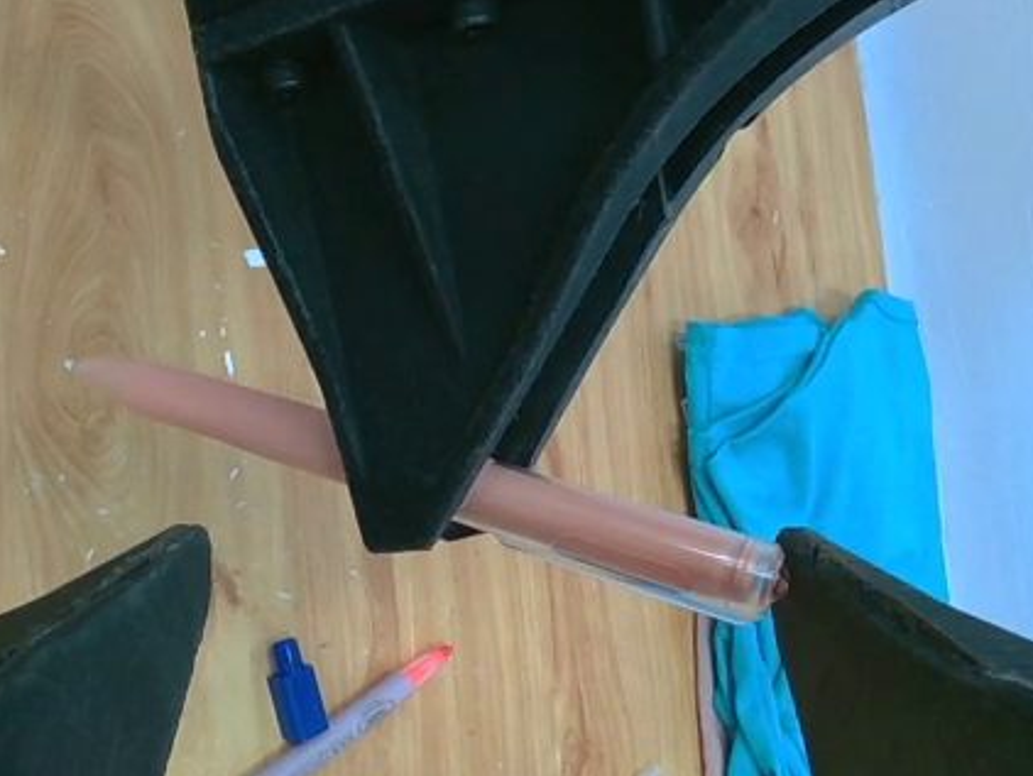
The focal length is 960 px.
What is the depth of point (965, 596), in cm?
63.7
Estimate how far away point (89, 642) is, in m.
0.105
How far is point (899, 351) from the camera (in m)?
0.575
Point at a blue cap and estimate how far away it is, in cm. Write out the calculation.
Pixel: (292, 684)
Edge pixels: (282, 639), (308, 741)
Span in the image = sqrt((308 - 282)^2 + (741 - 639)^2) = 105 px
Real span ≈ 3.5 cm
Depth = focal length * real span / span in the image = 960 * 3.5 / 105 = 32.0 cm
